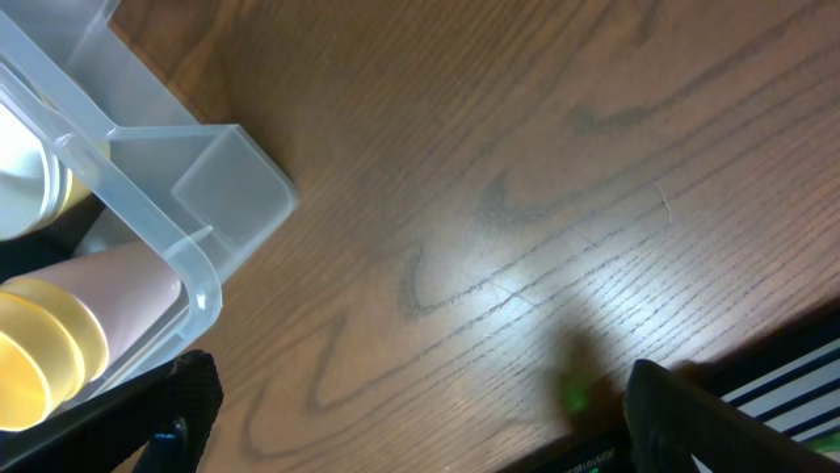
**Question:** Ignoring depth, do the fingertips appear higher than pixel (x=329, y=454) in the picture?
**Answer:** Yes

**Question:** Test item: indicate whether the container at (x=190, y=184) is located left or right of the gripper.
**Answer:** Left

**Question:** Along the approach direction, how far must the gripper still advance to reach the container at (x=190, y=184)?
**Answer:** 0.218m

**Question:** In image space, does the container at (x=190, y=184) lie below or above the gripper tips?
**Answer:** Above

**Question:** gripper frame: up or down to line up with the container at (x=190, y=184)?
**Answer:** Down

